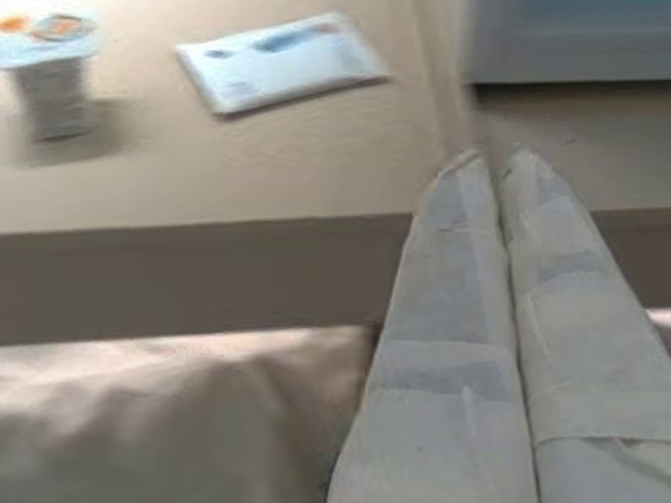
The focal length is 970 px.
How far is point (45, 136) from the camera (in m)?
0.610
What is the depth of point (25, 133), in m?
0.618
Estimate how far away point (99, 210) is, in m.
0.562
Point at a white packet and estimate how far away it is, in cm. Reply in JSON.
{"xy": [297, 59], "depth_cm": 68.1}
